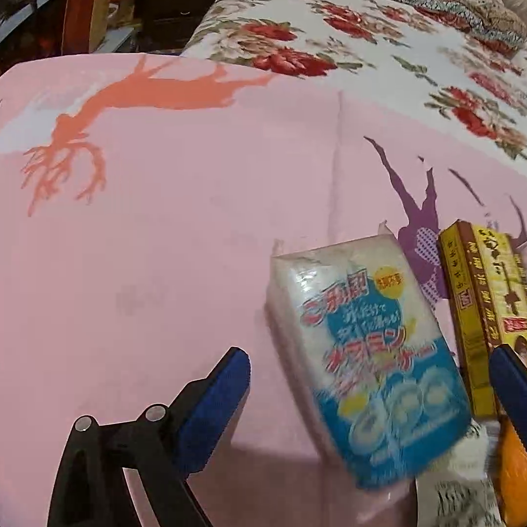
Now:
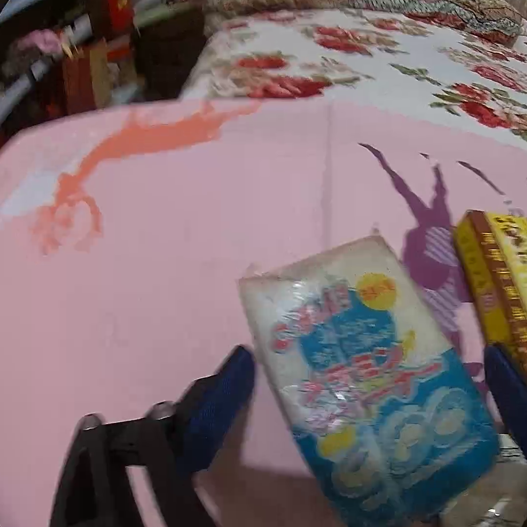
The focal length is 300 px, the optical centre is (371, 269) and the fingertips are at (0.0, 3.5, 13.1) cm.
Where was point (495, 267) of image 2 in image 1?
[476, 274]
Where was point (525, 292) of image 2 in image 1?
[496, 297]
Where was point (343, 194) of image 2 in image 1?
[349, 185]
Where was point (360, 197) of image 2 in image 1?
[364, 190]
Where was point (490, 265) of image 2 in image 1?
[472, 271]
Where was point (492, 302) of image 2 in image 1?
[468, 302]
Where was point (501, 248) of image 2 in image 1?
[482, 258]
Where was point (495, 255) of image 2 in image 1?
[476, 262]
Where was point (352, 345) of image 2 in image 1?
[368, 325]
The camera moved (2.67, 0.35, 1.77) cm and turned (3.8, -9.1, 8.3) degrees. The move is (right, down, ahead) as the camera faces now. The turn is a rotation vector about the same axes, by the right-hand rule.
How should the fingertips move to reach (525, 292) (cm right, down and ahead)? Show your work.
Match in image 1: (496, 297)
Lens distortion: too large to triangulate
Depth by eye: about 13.6 cm
Right of the camera: about 7.7 cm
Down from the camera: about 1.2 cm
From the fingertips = (right, down, depth) - fingertips = (7.7, 1.2, 13.6) - (0.0, 3.5, 13.1) = (7.7, -2.3, 0.5) cm
Between the fingers? no
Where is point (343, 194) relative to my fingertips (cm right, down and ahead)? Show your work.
Match in image 1: (349, 185)
Lens distortion: small
With the camera's turn undone = (349, 185) rotated by (-3.8, 9.1, -8.3) degrees = (386, 207)
Shift in x = 386 - 343 = 43 px
Pixels from centre = 386 - 371 = 15 px
Depth = (focal length * move right - pixels from centre * move ahead) / shift = (300 * 2.67 - 15 * 1.77) / 43 = (801 - 26.55) / 43 = 774.45 / 43 = 18.0 cm
Right of the camera = (x - centre x) * depth / focal length = (343 - 371) * 18.0 / 300 = -1.7 cm
Down from the camera = (y - centre y) * depth / focal length = (194 - 269) * 18.0 / 300 = -4.5 cm
From the fingertips = (right, down, depth) - fingertips = (-1.7, -4.5, 18.0) - (0.0, 3.5, 13.1) = (-1.7, -8.0, 4.9) cm
Between the fingers? no
